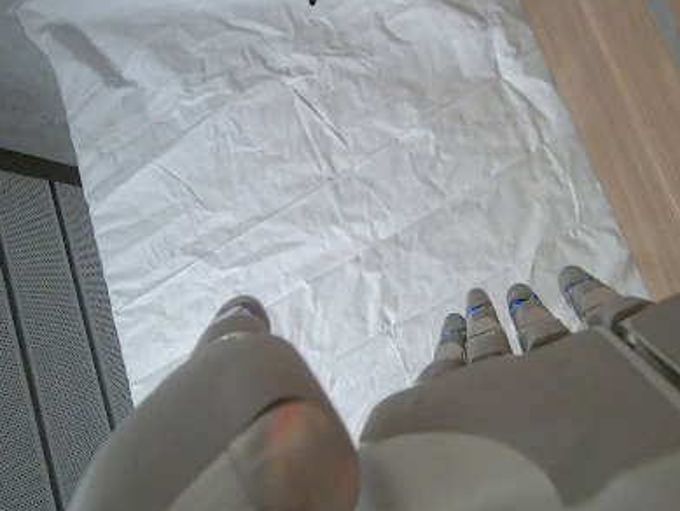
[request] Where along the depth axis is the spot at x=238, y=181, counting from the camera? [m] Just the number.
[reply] 0.692
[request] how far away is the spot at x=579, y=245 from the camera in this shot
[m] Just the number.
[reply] 0.464
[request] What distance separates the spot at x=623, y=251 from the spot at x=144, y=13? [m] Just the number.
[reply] 0.902
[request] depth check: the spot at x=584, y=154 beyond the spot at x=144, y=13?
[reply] no
